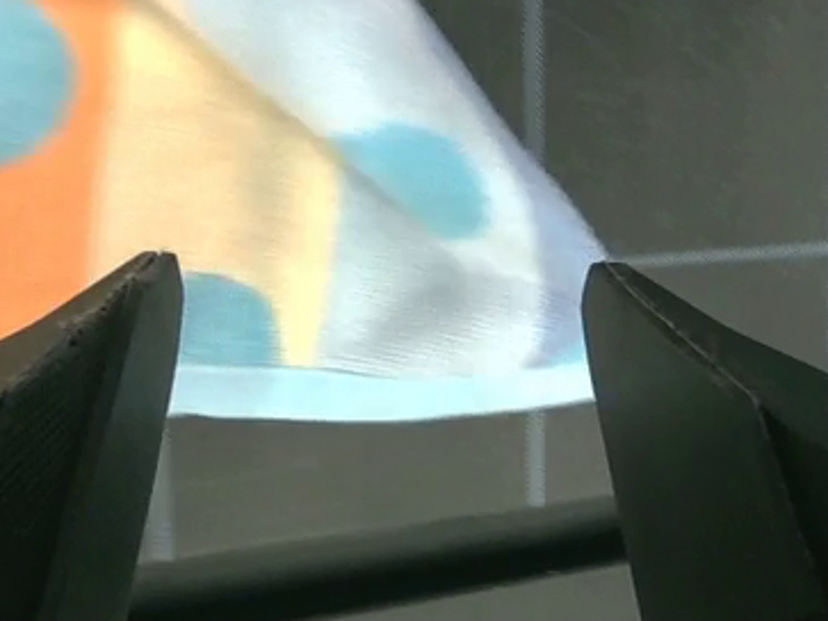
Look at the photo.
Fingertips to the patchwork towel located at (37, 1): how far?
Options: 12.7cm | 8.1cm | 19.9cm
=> 12.7cm
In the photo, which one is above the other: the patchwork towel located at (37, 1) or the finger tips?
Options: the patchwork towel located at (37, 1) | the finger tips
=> the patchwork towel located at (37, 1)
